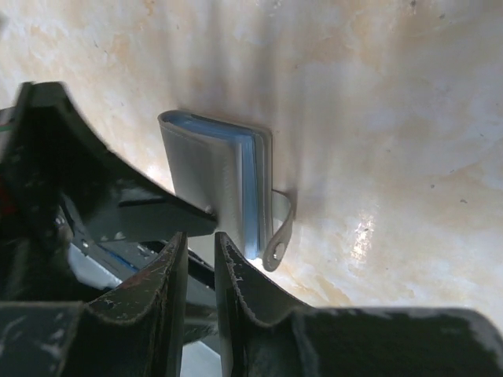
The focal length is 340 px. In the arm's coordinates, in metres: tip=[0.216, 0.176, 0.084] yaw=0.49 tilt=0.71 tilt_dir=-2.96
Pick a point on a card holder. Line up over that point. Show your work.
Card holder: at (207, 181)
Spot straight below the gripper: (284, 165)
Offset right in the picture ≈ -0.038 m
Offset up in the picture ≈ -0.017 m
Picture right, in the arm's axes = (cos(yaw), sin(yaw)) = (cos(0.49), sin(0.49)) = (0.882, 0.471)
Picture up, in the arm's axes = (-sin(yaw), cos(yaw)) = (-0.471, 0.882)
Move = offset right × picture right + offset up × picture up = -0.038 × (0.882, 0.471) + (-0.017) × (-0.471, 0.882) = (-0.026, -0.033) m
Goal = tip + move = (0.216, 0.176) + (-0.026, -0.033) = (0.190, 0.143) m
Length of the move = √((-0.026)² + (-0.033)²) = 0.042 m
Lined up to begin with (within 0.02 m)? 0.042 ≥ 0.02, so no
